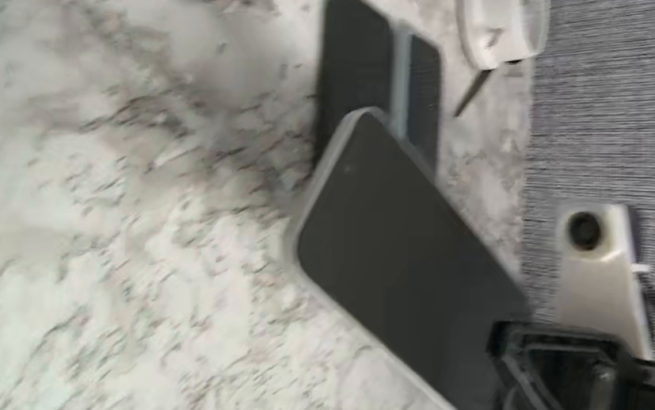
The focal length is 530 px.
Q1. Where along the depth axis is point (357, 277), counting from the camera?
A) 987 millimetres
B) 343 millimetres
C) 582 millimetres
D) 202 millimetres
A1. D

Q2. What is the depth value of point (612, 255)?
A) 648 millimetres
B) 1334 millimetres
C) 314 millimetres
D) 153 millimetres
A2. C

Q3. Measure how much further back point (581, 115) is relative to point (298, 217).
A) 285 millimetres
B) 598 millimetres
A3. B

